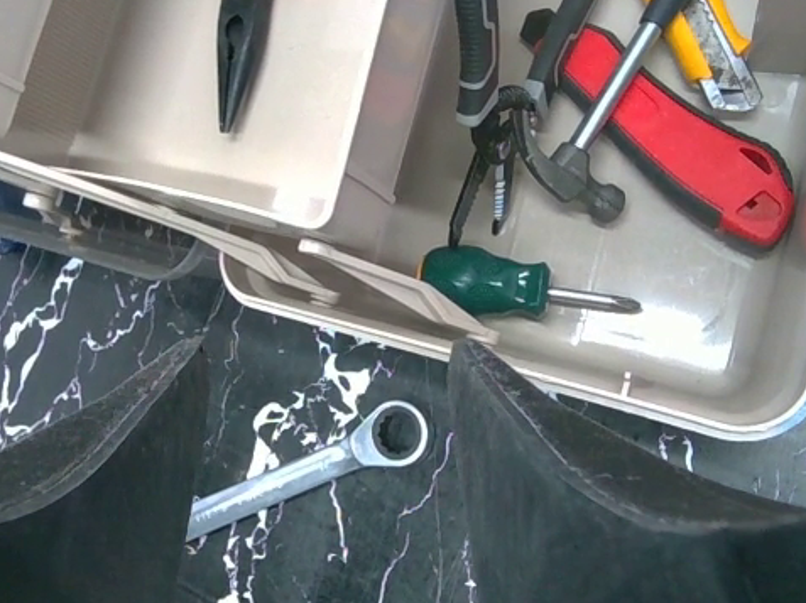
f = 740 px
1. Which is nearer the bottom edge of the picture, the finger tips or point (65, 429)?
point (65, 429)
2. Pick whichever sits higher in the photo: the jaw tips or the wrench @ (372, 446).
the jaw tips
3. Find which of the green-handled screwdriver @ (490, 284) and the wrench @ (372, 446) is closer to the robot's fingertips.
green-handled screwdriver
